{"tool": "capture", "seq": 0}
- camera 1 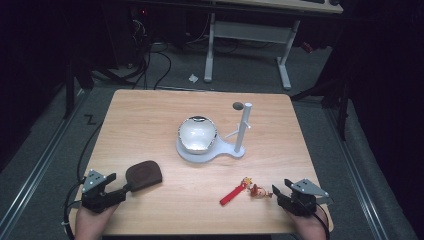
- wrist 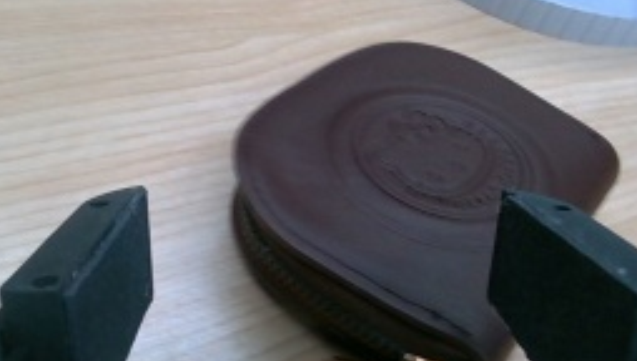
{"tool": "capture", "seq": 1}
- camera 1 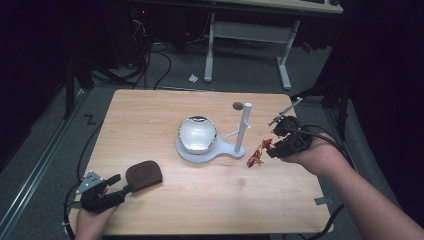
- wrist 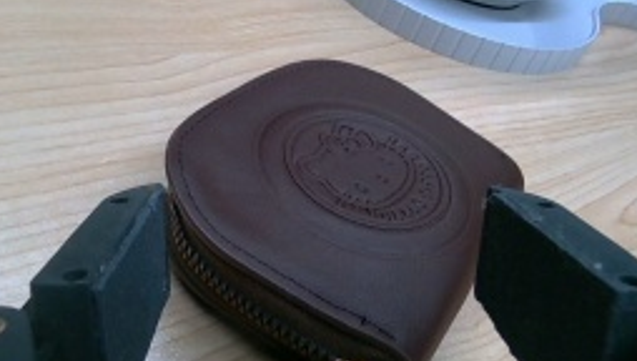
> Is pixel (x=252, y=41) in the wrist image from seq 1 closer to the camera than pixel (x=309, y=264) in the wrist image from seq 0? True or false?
false
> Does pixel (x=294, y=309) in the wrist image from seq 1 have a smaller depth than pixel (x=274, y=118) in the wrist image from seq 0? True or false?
true
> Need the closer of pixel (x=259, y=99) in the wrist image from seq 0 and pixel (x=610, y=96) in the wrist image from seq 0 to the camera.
pixel (x=259, y=99) in the wrist image from seq 0
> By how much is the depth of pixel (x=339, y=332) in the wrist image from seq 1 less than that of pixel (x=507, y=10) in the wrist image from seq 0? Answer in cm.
14.3 cm
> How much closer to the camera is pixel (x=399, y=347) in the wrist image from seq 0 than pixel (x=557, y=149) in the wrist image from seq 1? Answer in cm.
12.9 cm
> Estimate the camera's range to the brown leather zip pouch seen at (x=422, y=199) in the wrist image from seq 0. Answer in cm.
13.8 cm
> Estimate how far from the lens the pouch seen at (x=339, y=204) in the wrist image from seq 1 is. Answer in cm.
14.1 cm
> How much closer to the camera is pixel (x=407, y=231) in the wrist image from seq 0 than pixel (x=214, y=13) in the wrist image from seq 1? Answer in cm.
11.5 cm
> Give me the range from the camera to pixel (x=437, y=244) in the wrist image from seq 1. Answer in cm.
14.1 cm
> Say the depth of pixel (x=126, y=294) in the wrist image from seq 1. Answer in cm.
7.6 cm
